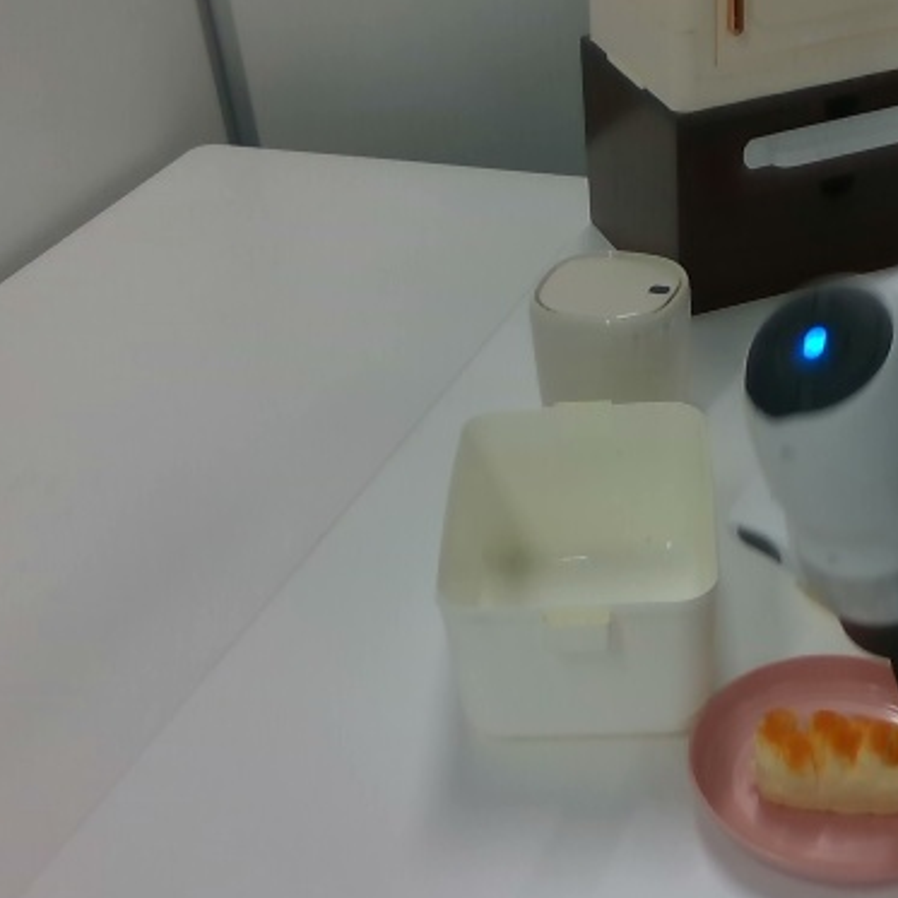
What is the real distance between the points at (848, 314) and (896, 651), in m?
0.23
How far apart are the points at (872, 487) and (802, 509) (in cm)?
3.9
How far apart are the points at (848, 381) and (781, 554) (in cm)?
17.0
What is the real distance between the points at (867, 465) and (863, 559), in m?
0.07
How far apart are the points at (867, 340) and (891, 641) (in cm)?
21.3
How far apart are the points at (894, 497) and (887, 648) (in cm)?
14.8
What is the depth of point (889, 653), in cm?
79.6
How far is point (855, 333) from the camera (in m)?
0.63
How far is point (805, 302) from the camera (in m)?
0.66
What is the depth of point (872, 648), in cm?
79.8
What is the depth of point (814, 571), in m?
0.74
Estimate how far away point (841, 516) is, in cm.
67.8
